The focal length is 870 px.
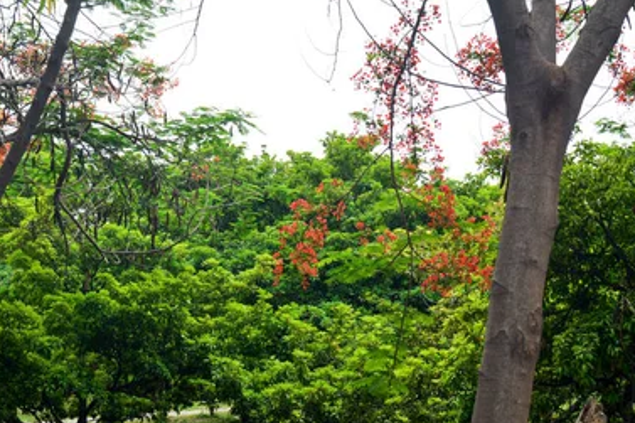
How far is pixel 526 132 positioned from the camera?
310 centimetres

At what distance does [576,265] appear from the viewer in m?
7.91

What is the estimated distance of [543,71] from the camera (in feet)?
10.2

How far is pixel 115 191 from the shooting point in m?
8.17

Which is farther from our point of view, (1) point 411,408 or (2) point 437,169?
(1) point 411,408

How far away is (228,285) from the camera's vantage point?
15641mm

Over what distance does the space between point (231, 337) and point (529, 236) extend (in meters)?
12.0

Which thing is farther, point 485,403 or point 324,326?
point 324,326

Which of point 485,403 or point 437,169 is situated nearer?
point 485,403

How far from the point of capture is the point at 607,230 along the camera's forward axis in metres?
7.66

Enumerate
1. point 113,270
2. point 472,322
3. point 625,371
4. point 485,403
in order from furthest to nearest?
1. point 113,270
2. point 472,322
3. point 625,371
4. point 485,403

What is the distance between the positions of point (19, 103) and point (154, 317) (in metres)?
4.81

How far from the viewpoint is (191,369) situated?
13.7 metres

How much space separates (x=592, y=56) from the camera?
127 inches

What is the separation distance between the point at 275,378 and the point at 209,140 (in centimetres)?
405

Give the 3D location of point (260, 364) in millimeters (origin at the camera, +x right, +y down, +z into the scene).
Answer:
(-981, 2634, 15032)

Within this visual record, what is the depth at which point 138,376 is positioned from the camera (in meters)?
13.1

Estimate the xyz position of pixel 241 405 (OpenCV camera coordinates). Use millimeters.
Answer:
(-1228, 3148, 14233)

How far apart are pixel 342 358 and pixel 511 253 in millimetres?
11729

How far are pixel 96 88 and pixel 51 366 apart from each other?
16.6 feet

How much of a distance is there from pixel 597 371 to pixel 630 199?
5.73 ft

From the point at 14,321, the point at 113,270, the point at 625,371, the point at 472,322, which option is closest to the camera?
the point at 625,371

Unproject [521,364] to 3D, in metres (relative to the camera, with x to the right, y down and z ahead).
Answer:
(0.67, 0.51, 2.86)
